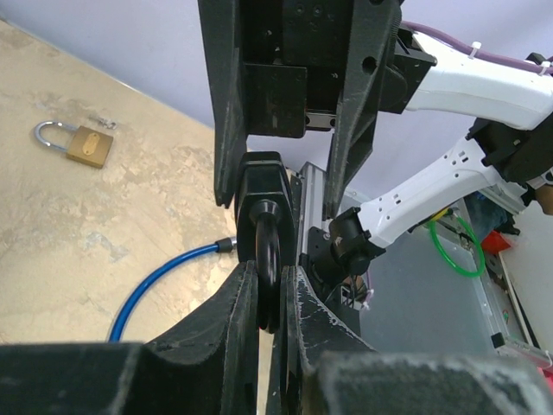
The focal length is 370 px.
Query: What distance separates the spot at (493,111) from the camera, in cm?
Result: roughly 38.6cm
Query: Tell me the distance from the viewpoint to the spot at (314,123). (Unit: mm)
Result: roughly 253mm
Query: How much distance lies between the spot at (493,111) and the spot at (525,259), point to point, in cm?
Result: roughly 284.8cm
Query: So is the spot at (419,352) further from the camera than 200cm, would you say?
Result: nope
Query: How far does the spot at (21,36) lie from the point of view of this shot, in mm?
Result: roughly 662mm
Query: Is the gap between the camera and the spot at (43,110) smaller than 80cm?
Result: yep
